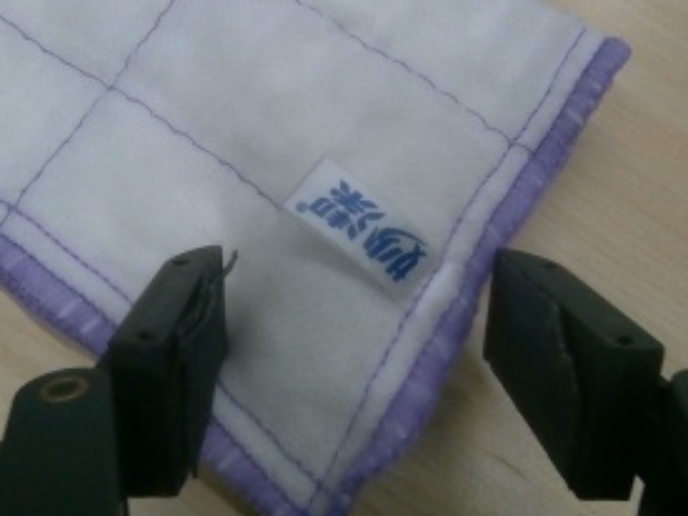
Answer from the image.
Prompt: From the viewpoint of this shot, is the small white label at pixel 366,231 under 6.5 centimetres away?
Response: No.

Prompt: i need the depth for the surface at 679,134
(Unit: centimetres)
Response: Roughly 14.4 centimetres.

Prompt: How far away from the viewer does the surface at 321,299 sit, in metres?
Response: Roughly 0.098 metres.

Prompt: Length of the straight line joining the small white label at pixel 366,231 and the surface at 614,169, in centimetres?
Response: Roughly 7.6 centimetres.

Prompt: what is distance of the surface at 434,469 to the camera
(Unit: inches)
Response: Roughly 4.3 inches.

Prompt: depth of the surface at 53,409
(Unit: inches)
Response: Roughly 2.3 inches.

